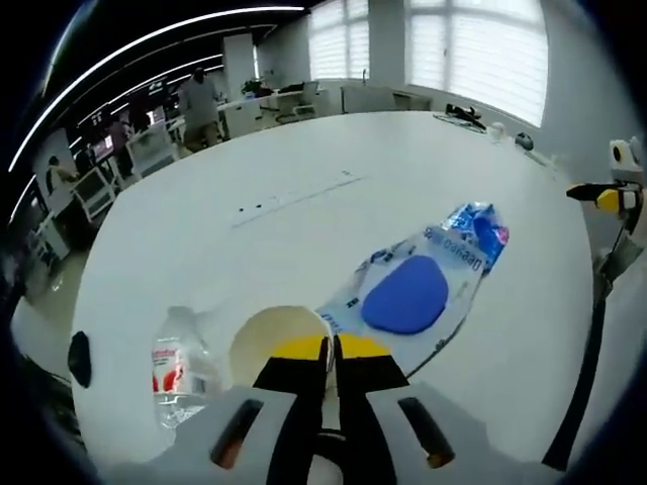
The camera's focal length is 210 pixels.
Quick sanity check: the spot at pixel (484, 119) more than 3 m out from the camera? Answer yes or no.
no

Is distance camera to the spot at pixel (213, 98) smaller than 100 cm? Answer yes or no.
no

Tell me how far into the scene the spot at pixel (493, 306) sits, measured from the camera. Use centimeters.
20.3 cm.

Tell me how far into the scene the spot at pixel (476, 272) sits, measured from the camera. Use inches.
Estimated at 8.5 in.

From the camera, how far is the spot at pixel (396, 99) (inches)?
About 69.8 in.

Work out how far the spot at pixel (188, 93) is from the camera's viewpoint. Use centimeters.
Somewhere near 152.7 cm.

